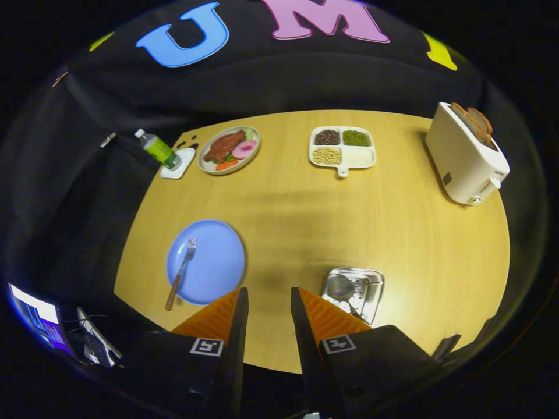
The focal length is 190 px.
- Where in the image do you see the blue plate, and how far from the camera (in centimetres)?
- [209, 265], 37.8 cm
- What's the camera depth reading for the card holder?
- Not in this picture.
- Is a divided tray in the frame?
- Yep.
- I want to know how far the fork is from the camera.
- 38.2 cm.
